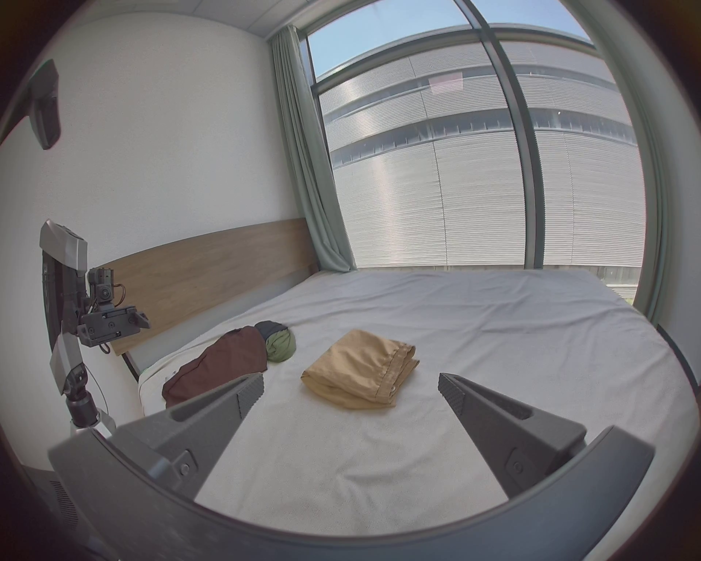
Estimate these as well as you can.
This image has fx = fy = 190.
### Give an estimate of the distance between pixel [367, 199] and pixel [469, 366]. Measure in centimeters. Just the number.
126.3

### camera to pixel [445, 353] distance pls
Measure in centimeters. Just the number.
46.8

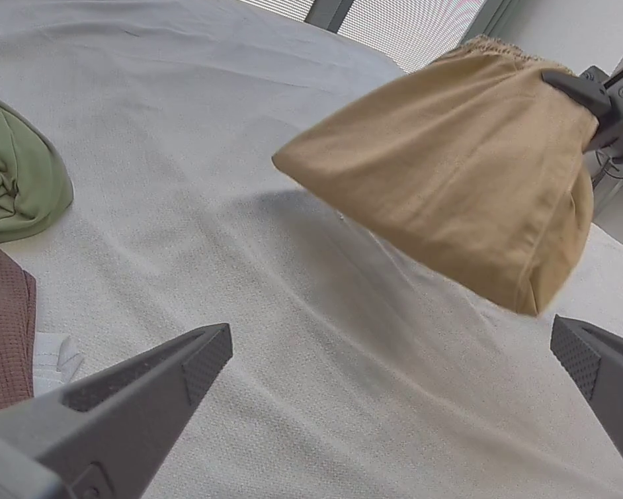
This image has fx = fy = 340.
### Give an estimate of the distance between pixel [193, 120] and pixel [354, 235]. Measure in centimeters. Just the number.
22.7

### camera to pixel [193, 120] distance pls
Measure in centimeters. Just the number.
37.9

